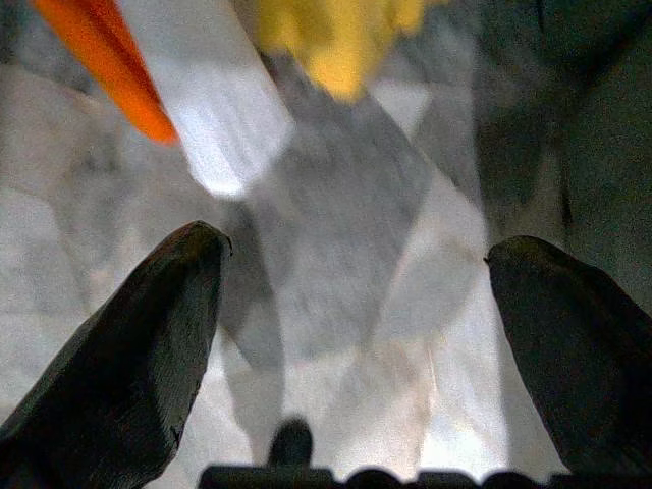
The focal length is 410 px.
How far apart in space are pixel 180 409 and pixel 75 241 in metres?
0.737

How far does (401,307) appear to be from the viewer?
0.678 m

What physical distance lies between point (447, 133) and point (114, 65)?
53.9 cm

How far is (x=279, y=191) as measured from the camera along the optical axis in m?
0.704

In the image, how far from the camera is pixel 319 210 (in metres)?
0.699

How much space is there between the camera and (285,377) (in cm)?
65.9

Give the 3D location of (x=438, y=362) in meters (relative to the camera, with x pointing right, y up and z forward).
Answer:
(0.184, -0.198, 0.669)

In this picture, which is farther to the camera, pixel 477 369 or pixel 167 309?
pixel 477 369

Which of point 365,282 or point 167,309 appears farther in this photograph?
point 365,282

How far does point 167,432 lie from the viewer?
7.7 cm

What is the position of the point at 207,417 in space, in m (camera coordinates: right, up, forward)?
(-0.187, -0.280, 0.650)

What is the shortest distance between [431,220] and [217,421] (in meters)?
0.479

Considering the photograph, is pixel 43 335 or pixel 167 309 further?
pixel 43 335

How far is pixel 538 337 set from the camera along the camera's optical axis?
83 millimetres

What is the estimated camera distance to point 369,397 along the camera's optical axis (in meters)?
0.657

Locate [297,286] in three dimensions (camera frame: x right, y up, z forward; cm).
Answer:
(-4.5, -7.6, 68.0)

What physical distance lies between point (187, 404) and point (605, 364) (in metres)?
0.076

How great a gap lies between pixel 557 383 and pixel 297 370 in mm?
616

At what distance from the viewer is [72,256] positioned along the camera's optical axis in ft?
2.283

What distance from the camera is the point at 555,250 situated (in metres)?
0.089

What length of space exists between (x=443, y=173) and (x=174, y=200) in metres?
0.469
